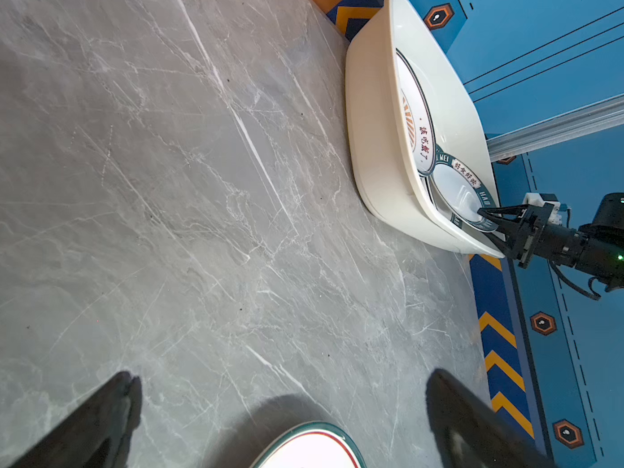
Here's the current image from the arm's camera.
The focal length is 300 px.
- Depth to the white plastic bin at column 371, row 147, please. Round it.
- 38 cm
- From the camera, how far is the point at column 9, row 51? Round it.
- 15 cm
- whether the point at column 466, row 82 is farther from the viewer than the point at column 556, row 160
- nope
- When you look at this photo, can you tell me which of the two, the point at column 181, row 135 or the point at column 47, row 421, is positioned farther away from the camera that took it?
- the point at column 181, row 135
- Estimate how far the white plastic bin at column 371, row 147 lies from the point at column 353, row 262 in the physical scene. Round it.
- 13 cm
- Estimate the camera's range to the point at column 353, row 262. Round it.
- 38 cm
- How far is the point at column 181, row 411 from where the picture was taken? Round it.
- 20 cm
